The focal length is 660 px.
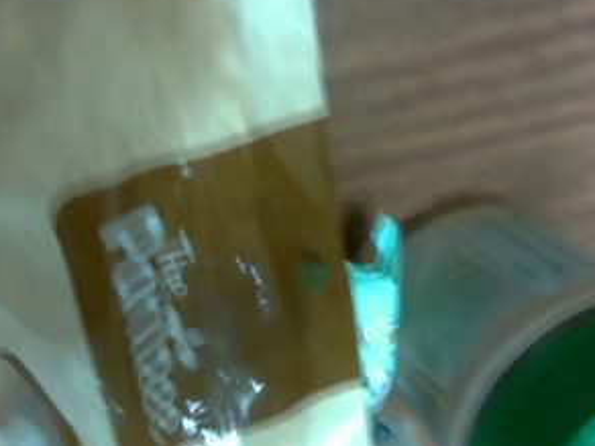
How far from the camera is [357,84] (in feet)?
0.599

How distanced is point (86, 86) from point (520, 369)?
0.113m

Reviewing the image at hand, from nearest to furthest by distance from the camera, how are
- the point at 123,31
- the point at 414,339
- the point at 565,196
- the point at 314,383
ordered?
the point at 123,31
the point at 314,383
the point at 414,339
the point at 565,196

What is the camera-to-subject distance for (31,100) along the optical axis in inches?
5.25

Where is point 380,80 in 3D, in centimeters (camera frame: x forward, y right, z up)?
(18.5, 2.1, 3.8)

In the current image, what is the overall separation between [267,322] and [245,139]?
4.1 cm

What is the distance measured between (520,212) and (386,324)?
63mm

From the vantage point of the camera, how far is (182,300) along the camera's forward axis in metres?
0.144

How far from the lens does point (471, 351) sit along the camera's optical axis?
0.543 ft

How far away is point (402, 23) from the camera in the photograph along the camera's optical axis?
0.591 ft

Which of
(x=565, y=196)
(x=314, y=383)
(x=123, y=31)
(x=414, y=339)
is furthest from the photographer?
(x=565, y=196)

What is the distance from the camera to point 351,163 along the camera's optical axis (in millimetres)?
192

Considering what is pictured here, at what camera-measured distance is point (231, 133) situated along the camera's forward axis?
0.473 feet

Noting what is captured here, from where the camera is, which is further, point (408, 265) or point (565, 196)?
point (565, 196)

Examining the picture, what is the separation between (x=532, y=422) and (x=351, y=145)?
0.084 metres

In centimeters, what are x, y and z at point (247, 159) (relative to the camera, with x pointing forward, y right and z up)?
(14.6, -1.1, 1.4)

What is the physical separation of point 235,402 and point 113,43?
0.083 m

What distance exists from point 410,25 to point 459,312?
0.245 feet

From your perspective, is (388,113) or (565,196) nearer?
(388,113)

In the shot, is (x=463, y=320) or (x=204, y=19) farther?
(x=463, y=320)

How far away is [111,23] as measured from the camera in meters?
0.134

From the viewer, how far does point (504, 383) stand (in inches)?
6.16

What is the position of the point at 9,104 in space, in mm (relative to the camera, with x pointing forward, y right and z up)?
(133, -61, 25)
